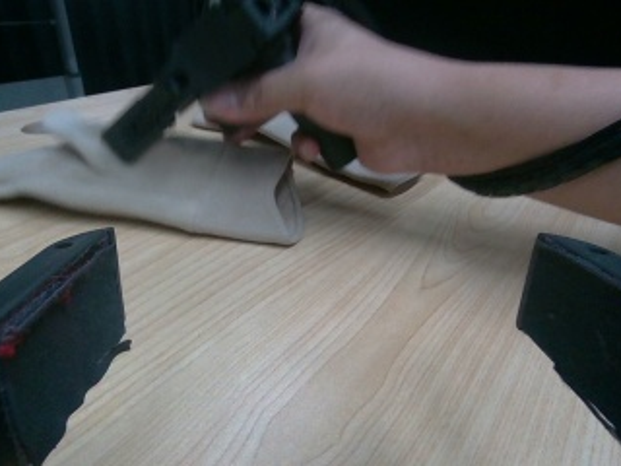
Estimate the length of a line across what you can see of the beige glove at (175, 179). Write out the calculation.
Physical size ≈ 20.2 cm
Opposite edges: (2, 156), (296, 195)
Size in the image = sqrt((296 - 2)^2 + (195 - 156)^2) = 297 px
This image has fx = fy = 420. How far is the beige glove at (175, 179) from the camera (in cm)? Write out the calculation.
Depth = focal length * physical size / size in the image = 420 * 20.2 / 297 = 28.6 cm
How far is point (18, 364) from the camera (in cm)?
6.1
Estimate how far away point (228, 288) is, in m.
0.21
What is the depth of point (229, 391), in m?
0.16
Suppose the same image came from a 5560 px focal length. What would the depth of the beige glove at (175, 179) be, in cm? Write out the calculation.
Depth = focal length * physical size / size in the image = 5560 * 20.2 / 297 = 378.2 cm
